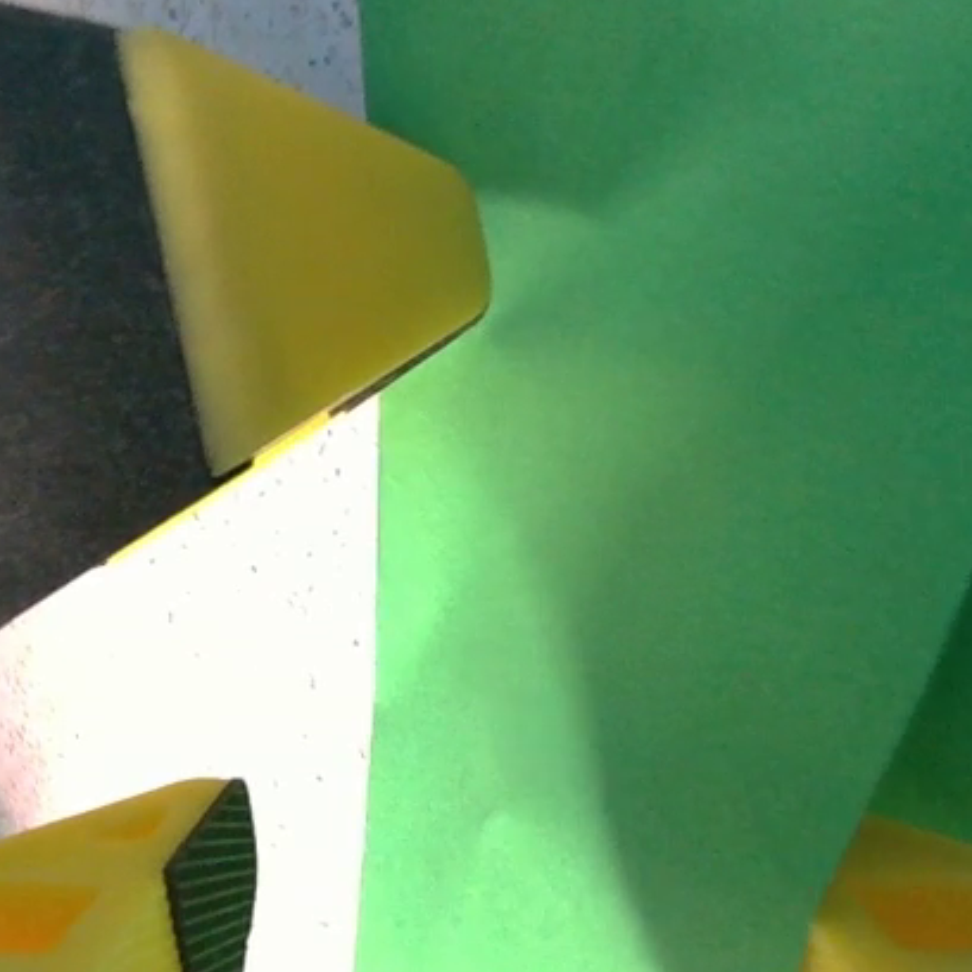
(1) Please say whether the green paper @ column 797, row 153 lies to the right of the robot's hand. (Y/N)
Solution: Y
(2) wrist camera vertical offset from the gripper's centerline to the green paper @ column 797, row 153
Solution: 6.1 centimetres up
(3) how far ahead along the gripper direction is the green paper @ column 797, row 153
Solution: about 2.4 centimetres
